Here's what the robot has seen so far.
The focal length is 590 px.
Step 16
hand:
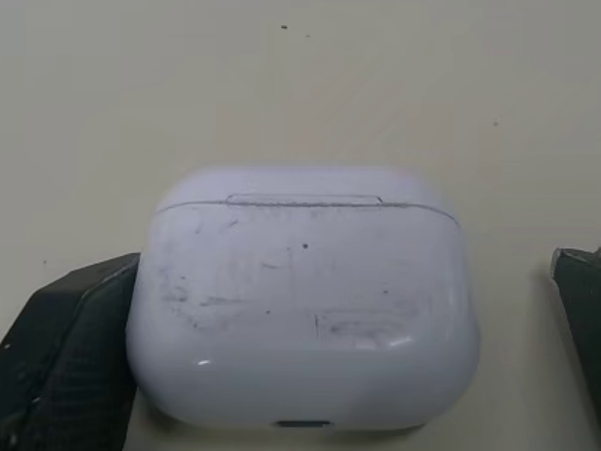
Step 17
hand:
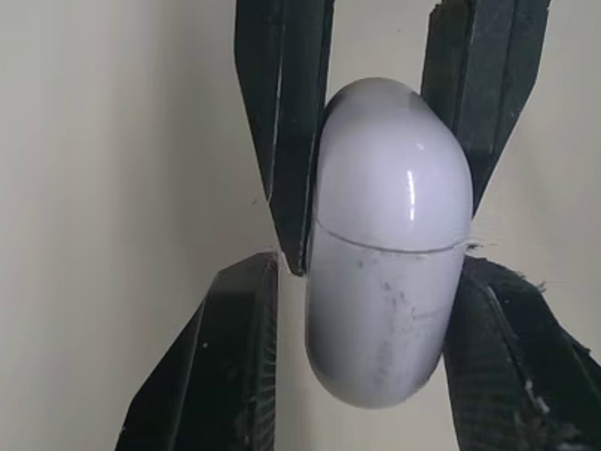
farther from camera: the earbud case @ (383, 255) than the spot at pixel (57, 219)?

No

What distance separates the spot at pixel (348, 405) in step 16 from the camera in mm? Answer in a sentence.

The spot at pixel (348, 405) in step 16 lies at roughly 77 mm from the camera.

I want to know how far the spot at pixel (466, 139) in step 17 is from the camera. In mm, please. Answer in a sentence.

Relative to the camera, the spot at pixel (466, 139) in step 17 sits at a depth of 90 mm.

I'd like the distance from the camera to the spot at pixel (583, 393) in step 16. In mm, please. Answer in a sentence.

The depth of the spot at pixel (583, 393) in step 16 is 93 mm.

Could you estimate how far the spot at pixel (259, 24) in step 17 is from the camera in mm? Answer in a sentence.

The camera is separated from the spot at pixel (259, 24) in step 17 by 90 mm.

